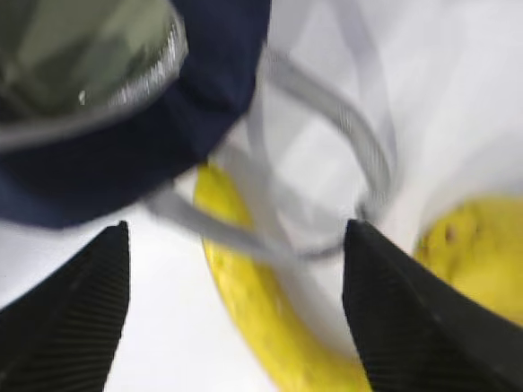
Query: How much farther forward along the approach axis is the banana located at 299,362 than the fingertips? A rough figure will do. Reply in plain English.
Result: Close to 88 mm.
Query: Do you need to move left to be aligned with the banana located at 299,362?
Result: No.
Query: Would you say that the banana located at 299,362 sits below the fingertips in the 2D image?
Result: Yes.
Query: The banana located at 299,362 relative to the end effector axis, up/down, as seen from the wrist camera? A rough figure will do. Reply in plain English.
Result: Around 144 mm down, I think.
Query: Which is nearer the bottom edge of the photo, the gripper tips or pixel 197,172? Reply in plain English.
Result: The gripper tips are nearer the bottom of the photo than pixel 197,172.
